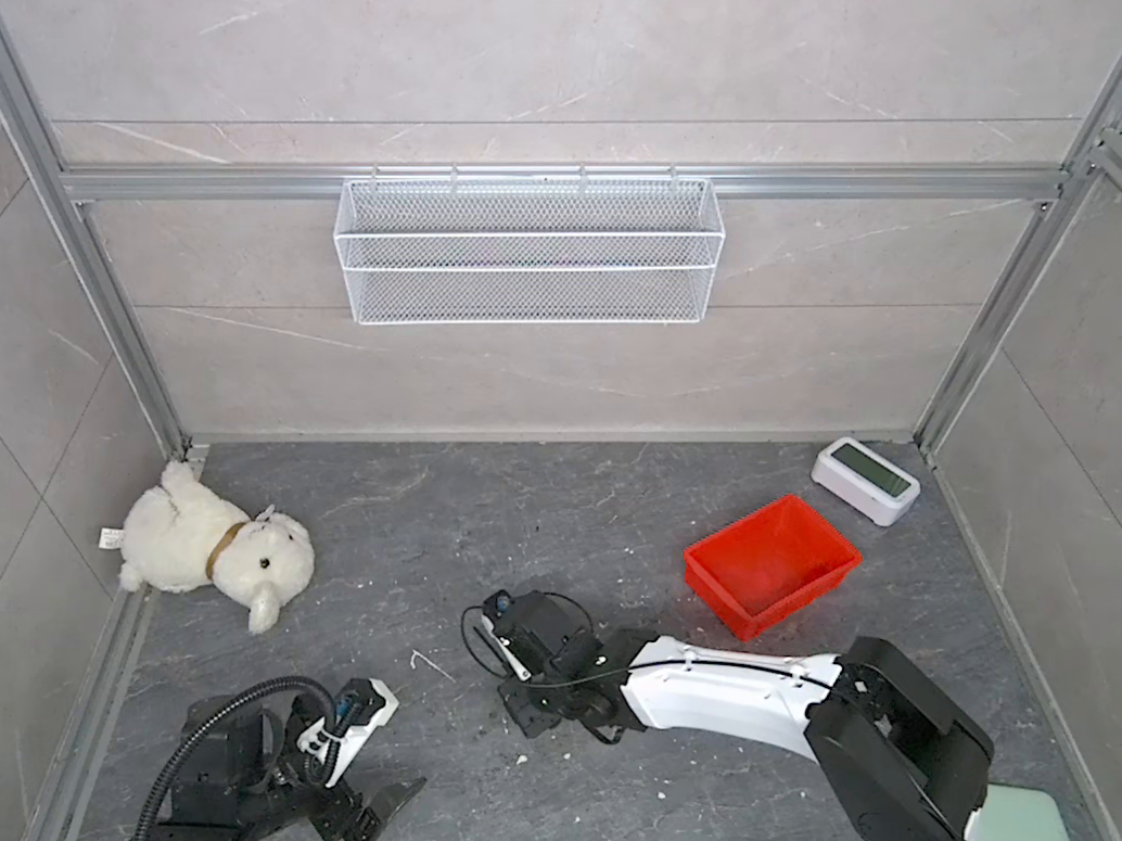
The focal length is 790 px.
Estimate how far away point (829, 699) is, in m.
0.525
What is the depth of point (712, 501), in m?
1.160
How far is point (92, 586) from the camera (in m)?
1.056
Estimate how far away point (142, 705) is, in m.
0.952
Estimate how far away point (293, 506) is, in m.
1.154
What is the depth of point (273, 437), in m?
1.261
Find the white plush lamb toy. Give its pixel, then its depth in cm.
(176, 536), 100.1 cm
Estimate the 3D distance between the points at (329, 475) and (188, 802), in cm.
65.8
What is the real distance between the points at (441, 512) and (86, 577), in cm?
47.5
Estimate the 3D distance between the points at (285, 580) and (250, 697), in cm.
48.0
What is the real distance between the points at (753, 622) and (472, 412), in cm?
53.7
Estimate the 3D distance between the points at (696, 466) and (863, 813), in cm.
74.0
